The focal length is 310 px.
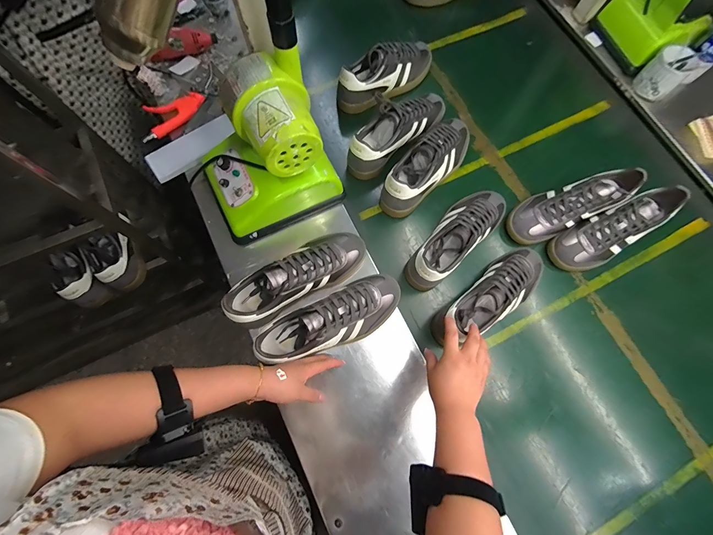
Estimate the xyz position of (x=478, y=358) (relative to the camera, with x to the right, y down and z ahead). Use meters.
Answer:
(0.177, 0.131, 0.456)

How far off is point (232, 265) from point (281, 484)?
0.394m

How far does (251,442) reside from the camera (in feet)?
1.767

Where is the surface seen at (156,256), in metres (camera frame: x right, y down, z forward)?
(-0.489, -0.026, 0.771)

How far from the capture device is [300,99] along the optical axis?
47.4 centimetres

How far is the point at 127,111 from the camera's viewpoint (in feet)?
2.563

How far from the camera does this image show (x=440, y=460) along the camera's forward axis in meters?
0.357

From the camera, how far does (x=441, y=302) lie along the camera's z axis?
2.060 ft

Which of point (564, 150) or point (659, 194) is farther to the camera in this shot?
point (564, 150)

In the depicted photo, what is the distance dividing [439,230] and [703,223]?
1.995 feet

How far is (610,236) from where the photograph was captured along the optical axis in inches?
24.21

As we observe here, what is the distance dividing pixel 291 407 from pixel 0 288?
0.718 metres

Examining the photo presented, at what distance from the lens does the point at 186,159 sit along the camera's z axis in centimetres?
68.8

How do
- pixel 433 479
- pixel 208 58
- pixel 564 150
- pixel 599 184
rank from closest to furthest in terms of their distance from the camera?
pixel 433 479, pixel 599 184, pixel 208 58, pixel 564 150

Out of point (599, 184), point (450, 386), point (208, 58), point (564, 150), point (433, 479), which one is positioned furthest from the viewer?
point (564, 150)

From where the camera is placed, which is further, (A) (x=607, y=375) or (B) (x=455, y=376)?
(A) (x=607, y=375)

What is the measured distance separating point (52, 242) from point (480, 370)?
2.432 feet

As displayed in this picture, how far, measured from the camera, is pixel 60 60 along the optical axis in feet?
2.053

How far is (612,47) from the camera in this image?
78.3 cm

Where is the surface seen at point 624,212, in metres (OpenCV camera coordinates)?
(0.515, -0.105, 0.605)

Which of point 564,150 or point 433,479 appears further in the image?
point 564,150

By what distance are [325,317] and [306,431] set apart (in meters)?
0.341

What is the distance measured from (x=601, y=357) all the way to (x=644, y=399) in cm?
9.3
